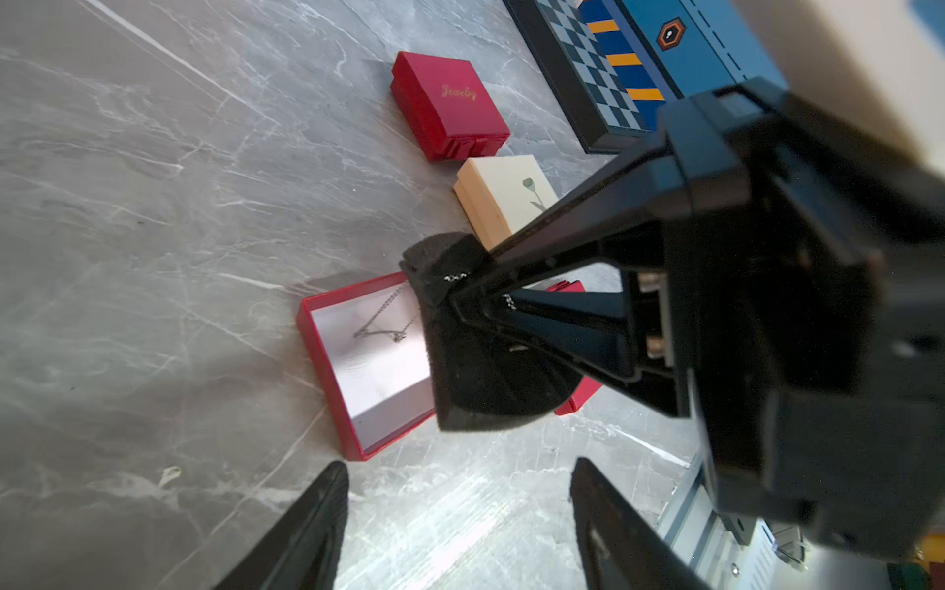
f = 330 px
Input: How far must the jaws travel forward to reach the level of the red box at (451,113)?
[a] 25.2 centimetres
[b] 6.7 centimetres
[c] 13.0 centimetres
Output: a
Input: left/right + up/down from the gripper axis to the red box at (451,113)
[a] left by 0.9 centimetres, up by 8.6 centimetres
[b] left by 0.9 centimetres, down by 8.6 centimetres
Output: a
